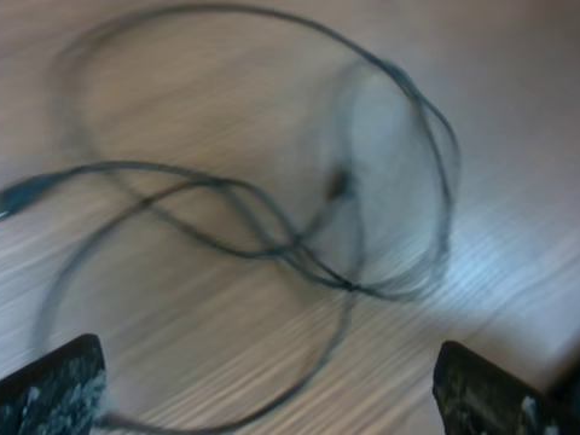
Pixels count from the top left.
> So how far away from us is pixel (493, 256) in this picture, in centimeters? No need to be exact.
It's 37 cm away.
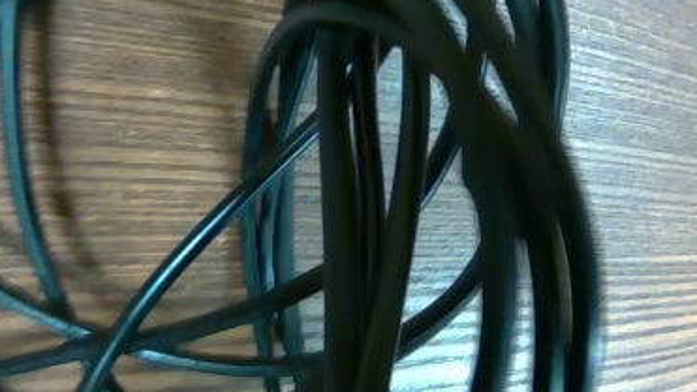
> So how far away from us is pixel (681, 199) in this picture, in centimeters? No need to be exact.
It's 21 cm away.
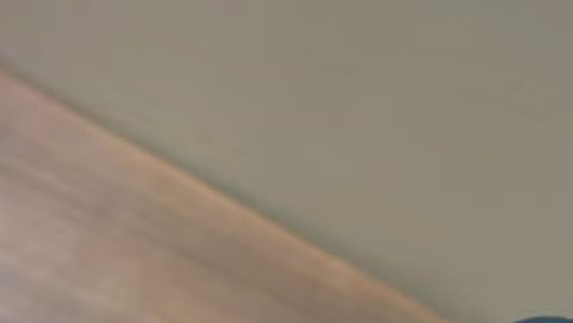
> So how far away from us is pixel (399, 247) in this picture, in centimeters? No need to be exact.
It's 69 cm away.
